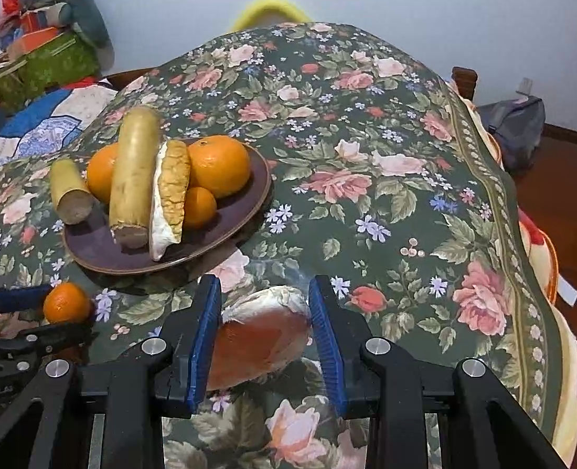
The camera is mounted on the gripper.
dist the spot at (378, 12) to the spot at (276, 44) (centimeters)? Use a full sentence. The straight-line distance between the spot at (378, 12) and the spot at (276, 44) is 93.0 centimeters.
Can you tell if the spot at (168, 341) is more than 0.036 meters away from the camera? yes
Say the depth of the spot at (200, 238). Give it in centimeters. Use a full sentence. The spot at (200, 238) appears at a camera distance of 23.1 centimeters.
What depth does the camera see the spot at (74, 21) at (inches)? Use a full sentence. The distance between the lens and the spot at (74, 21) is 42.7 inches.
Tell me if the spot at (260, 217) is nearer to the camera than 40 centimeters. yes
